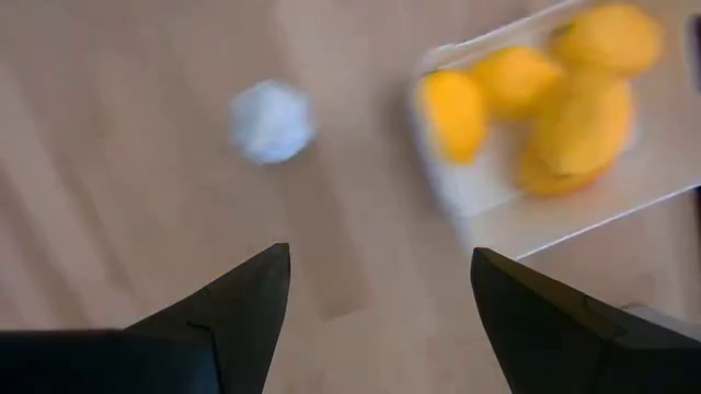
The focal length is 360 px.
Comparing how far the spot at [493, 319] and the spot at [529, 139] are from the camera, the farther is the spot at [529, 139].
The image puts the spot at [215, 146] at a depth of 275 mm.
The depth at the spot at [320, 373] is 320 mm.
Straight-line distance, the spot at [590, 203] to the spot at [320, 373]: 261 mm.
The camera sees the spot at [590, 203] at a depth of 252 mm.
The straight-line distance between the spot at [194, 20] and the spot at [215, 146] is 91 mm.
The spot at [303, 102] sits 273 mm from the camera.
